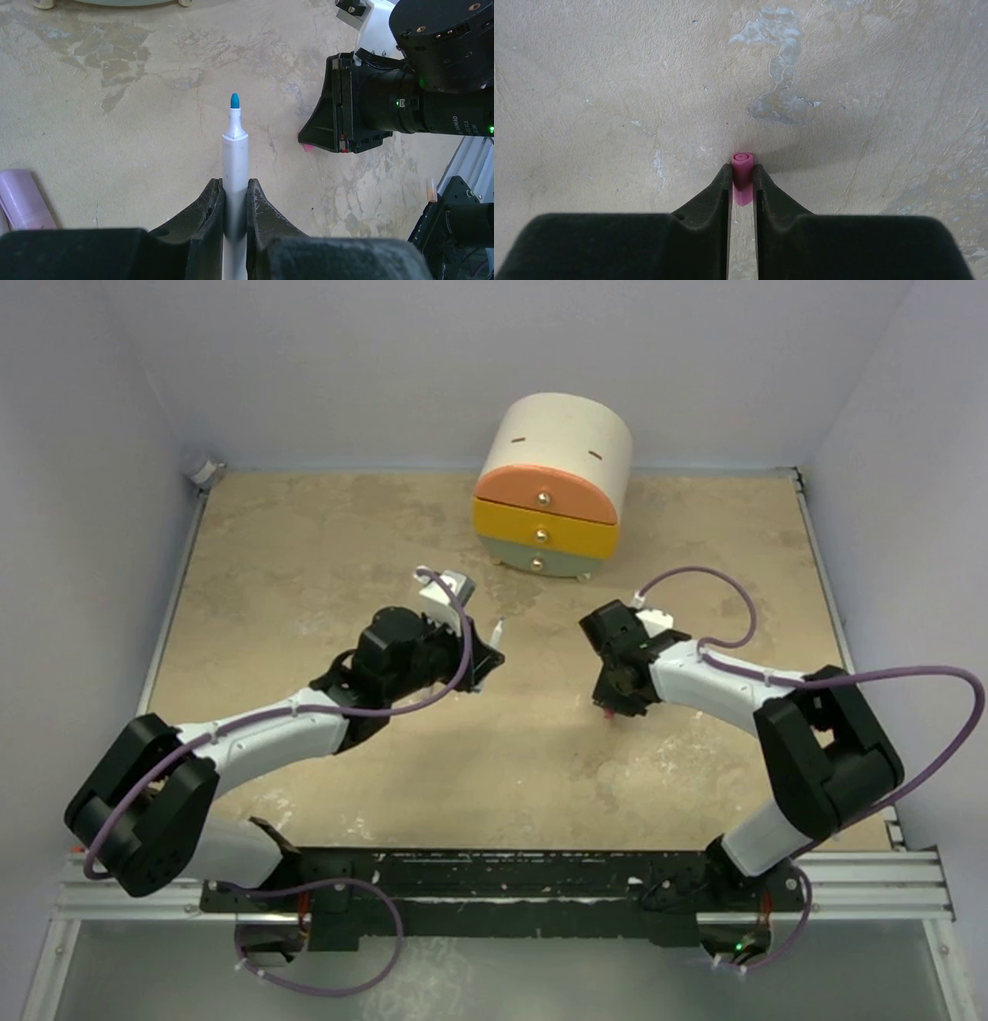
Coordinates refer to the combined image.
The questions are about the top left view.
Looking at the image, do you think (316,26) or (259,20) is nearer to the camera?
(259,20)

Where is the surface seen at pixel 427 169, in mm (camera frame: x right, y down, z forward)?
(316, 47, 442)

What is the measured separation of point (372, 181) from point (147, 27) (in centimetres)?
37.3

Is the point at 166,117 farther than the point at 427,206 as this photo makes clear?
No

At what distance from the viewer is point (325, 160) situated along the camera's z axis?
0.350 metres

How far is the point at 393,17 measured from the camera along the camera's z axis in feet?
0.509

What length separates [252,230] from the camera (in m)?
0.076

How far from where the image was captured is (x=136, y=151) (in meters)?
0.251

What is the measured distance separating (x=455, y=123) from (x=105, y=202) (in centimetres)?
29.3

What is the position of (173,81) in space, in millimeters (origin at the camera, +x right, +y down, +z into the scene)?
(-90, -71, 292)

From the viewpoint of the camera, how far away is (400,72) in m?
0.216

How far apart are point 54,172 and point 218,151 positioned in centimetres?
15.3

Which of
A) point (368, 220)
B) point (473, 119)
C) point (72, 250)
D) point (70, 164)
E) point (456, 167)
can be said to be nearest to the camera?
point (72, 250)

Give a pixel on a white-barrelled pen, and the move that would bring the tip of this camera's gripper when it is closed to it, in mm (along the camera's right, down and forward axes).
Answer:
(234, 157), offset (0, -17, -33)

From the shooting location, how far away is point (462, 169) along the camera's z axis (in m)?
0.481

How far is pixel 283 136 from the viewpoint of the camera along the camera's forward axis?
13.11 inches

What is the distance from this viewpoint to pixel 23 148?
0.214 metres

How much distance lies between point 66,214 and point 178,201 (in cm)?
9.4
